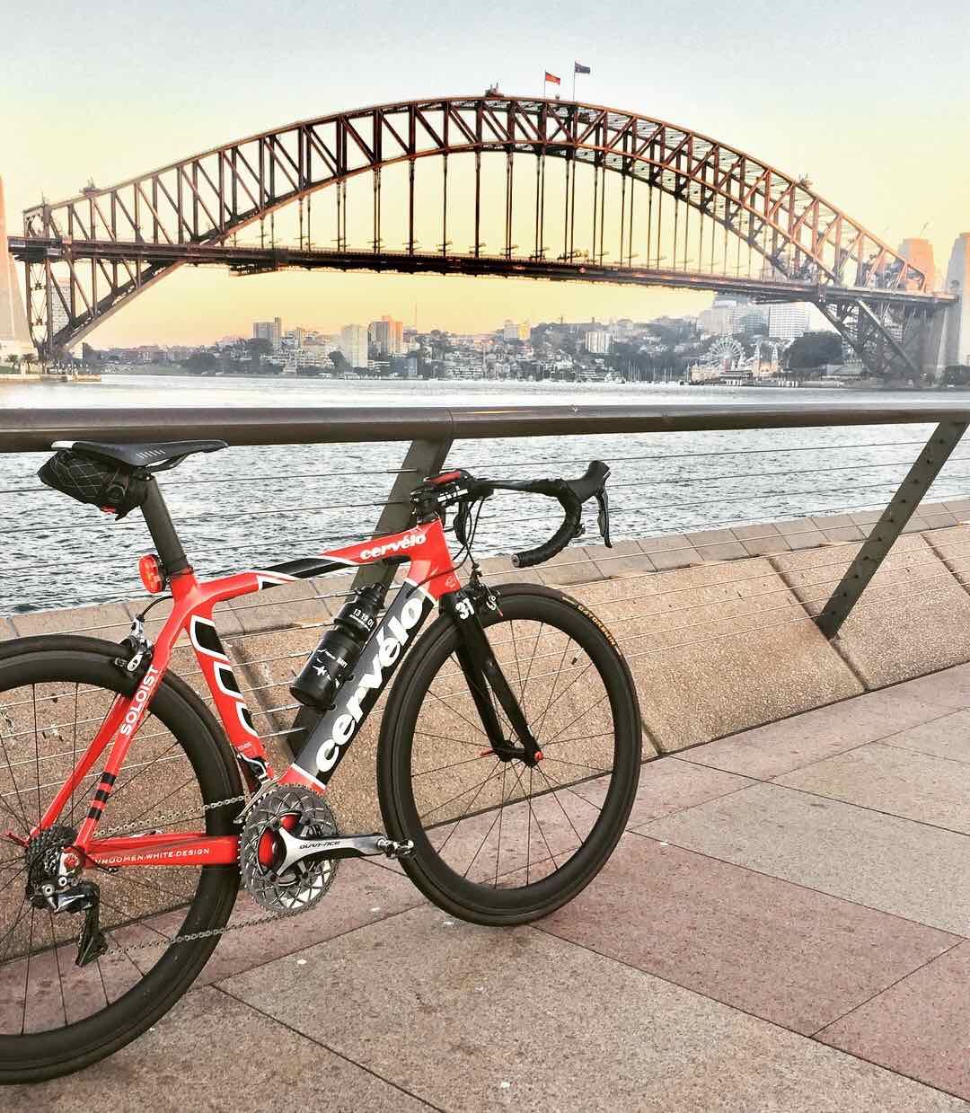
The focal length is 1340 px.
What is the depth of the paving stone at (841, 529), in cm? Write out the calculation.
Opposite edges: (814, 526), (874, 520)
True size ≈ 26.0 cm
Size in the image = √((874 - 814)² + (526 - 520)²) = 60 px
Distance = focal length × true size / size in the image = 1340 × 26.0 / 60 = 580.7 cm
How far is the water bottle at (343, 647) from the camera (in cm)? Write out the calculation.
Opposite edges: (377, 583), (304, 706)
True size ≈ 25.3 cm
Size in the image = √((377 - 304)² + (706 - 583)²) = 143 px
Distance = focal length × true size / size in the image = 1340 × 25.3 / 143 = 237.1 cm
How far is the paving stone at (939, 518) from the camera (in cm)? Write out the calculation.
Opposite edges: (921, 516), (964, 509)
True size ≈ 20.3 cm
Size in the image = √((964 - 921)² + (516 - 509)²) = 44 px
Distance = focal length × true size / size in the image = 1340 × 20.3 / 44 = 618.2 cm
